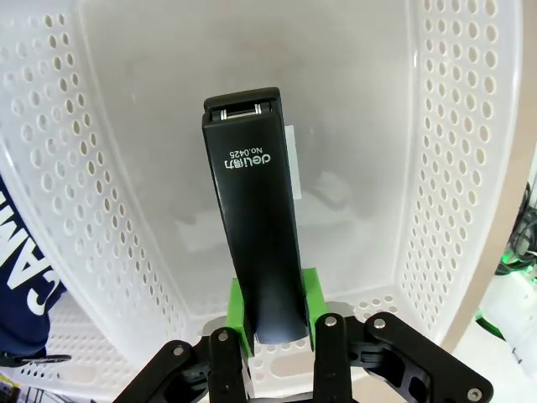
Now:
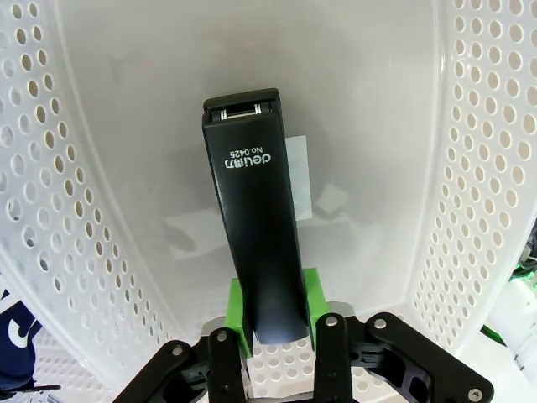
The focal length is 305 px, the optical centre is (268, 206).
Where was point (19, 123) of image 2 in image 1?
[53, 114]
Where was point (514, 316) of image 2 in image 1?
[513, 310]
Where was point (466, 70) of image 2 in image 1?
[435, 65]
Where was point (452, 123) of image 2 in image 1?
[426, 113]
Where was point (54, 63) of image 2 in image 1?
[79, 64]
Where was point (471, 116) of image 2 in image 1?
[440, 106]
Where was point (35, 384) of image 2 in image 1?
[47, 353]
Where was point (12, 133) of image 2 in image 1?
[46, 120]
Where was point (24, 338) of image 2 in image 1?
[42, 306]
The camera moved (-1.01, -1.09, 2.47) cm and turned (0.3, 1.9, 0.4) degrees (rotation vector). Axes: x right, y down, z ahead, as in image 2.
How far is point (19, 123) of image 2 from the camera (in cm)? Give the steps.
Match in image 1: (53, 114)
Lens distortion: too large to triangulate
Depth by eye: about 8.6 cm
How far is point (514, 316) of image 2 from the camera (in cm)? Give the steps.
Match in image 1: (513, 310)
Lens distortion: too large to triangulate
Depth by eye: about 42.0 cm
